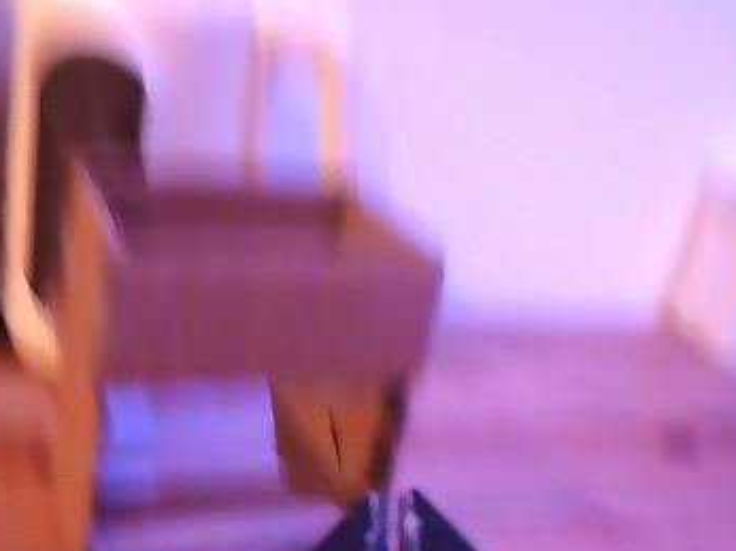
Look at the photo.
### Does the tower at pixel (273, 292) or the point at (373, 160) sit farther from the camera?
The point at (373, 160).

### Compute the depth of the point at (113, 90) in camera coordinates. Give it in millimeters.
526 millimeters.

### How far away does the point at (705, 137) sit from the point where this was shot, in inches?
33.3 inches.

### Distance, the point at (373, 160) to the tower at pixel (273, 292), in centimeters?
37.2 centimeters.

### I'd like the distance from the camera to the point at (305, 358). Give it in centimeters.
43.0 centimeters.

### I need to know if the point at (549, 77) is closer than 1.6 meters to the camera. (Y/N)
Y.

